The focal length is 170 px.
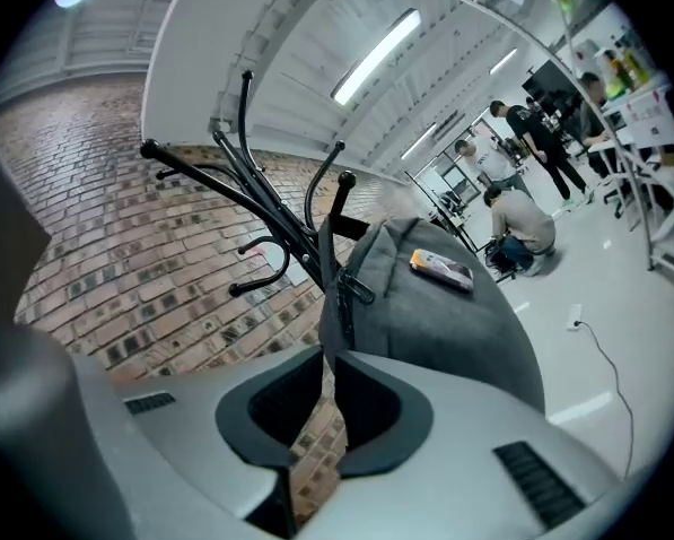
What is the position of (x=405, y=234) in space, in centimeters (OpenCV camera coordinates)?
(8.9, -4.6, 21.0)

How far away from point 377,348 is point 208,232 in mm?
738

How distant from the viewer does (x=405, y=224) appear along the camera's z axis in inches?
8.67

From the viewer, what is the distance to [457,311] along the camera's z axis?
0.407 ft

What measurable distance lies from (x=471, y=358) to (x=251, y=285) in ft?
0.920

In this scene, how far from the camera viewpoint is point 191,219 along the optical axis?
1.782ft

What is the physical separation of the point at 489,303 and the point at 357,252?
0.144 m

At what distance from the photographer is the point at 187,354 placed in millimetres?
357

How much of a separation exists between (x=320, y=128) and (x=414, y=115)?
2.440m

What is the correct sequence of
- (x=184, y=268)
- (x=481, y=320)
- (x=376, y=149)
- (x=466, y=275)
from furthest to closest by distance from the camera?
(x=376, y=149), (x=184, y=268), (x=466, y=275), (x=481, y=320)

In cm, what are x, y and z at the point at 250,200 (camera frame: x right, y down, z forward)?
(-12.0, -9.5, 20.9)

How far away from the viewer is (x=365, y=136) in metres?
2.533

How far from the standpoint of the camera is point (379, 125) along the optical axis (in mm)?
2505

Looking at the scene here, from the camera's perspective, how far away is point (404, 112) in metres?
2.500

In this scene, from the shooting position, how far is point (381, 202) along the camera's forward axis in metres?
2.157

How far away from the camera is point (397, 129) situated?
2.844 m

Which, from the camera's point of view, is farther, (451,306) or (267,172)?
(267,172)

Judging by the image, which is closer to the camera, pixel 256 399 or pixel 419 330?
pixel 256 399

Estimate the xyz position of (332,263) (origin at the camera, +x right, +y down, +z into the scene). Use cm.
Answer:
(-0.5, -0.6, 17.6)

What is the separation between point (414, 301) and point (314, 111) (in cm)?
233.4

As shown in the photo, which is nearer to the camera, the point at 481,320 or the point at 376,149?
the point at 481,320

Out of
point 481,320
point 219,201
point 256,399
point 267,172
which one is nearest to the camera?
point 256,399

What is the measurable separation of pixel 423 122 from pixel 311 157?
11.802ft
